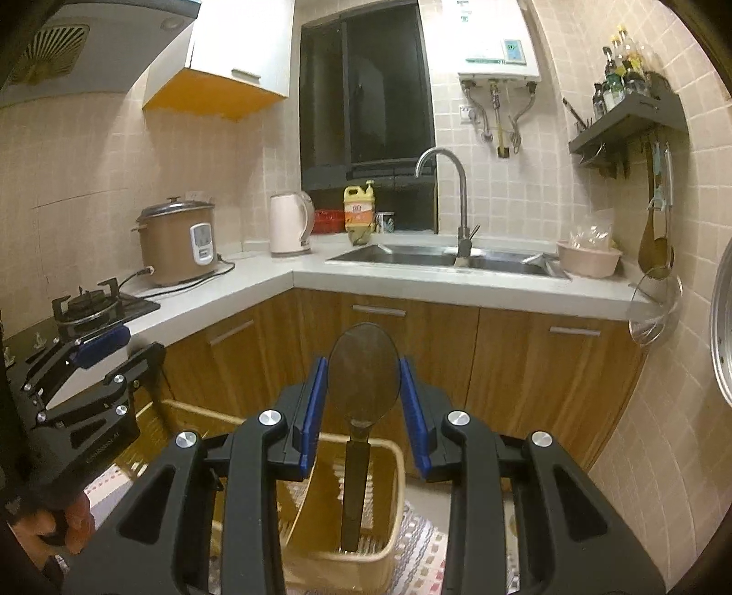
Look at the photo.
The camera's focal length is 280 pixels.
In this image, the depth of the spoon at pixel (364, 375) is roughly 11.9cm.
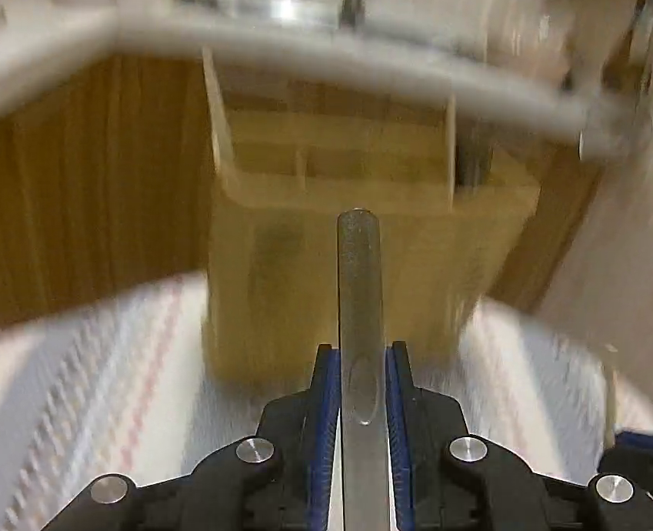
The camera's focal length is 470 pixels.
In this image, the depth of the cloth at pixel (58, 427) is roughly 23.0cm.
